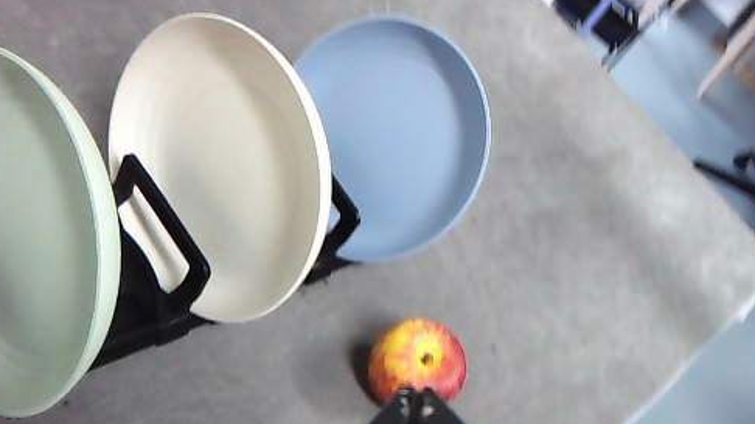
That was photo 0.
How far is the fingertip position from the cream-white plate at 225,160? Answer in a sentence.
Measured at the fingertips, my distance to the cream-white plate at 225,160 is 367 mm.

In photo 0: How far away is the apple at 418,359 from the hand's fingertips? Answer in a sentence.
From the fingertips, the distance to the apple at 418,359 comes to 380 mm.

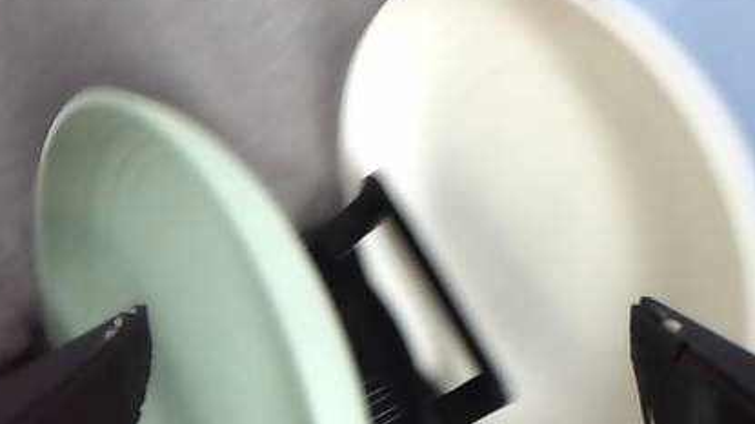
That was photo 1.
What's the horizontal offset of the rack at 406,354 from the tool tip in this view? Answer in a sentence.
The lateral shift required before the jaws line up with the rack at 406,354 is 6 mm to the right.

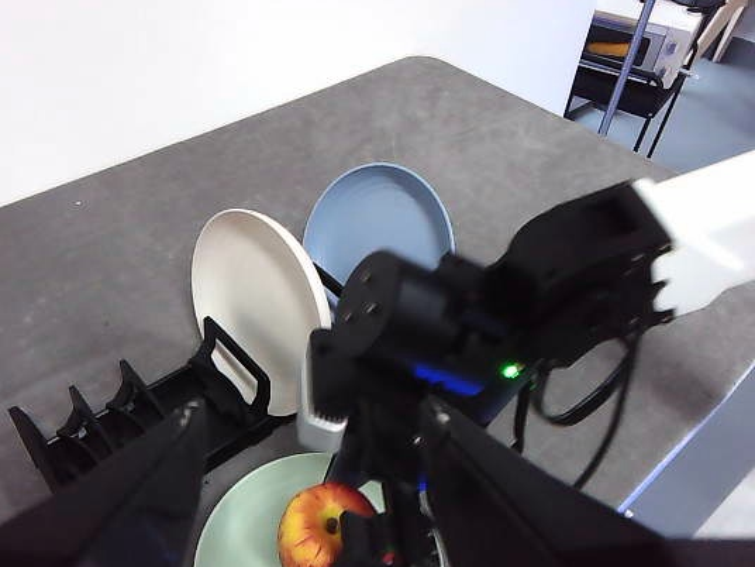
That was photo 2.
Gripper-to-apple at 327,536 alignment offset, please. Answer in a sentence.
Before approaching the apple at 327,536, the arm must first move 8 mm to the right and 218 mm down.

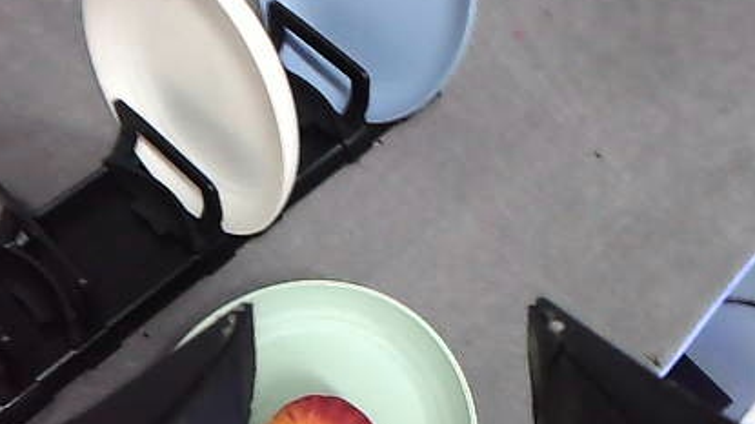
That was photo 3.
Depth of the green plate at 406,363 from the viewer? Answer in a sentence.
The z-distance from the camera to the green plate at 406,363 is 524 mm.

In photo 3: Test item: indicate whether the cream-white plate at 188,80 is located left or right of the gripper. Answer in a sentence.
Aligning the TCP with the cream-white plate at 188,80 requires a shift to the left.

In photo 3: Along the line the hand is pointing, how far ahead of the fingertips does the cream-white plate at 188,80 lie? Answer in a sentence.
In the gripper's forward direction, the gap from the tips to the cream-white plate at 188,80 measures 419 mm.

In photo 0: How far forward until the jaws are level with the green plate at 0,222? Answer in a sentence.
The forward offset of the green plate at 0,222 from the gripper's fingertips along the gripper's pointing direction is 273 mm.

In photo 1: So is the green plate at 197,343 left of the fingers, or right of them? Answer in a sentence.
Relative to the end effector, the green plate at 197,343 falls on the left.

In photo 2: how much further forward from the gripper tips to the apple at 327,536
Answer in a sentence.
The along-axis distance from the fingertips to the apple at 327,536 works out to 214 mm.

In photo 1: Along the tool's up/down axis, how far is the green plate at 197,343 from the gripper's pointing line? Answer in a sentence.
According to the wrist camera, the green plate at 197,343 sits relative to the claw's center line at 76 mm down.

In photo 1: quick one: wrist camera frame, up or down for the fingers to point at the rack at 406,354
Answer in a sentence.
In the wrist camera image, pointing straight at the rack at 406,354 requires the gripper to move down.

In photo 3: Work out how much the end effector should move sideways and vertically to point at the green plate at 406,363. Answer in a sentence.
In the wrist camera view, aligning the jaws with the green plate at 406,363 takes a move of 9 mm to the right and 231 mm down.

